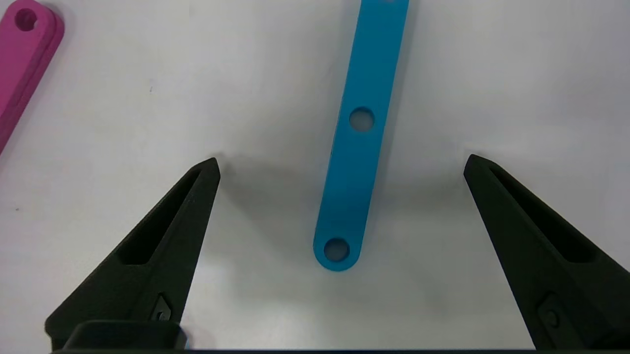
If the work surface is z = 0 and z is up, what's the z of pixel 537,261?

49 mm

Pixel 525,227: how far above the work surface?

44 mm

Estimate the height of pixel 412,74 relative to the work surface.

0 mm

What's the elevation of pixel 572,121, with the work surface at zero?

0 mm

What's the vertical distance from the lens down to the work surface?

132 mm

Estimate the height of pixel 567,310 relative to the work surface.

59 mm

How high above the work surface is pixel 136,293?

64 mm

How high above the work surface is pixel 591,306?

65 mm

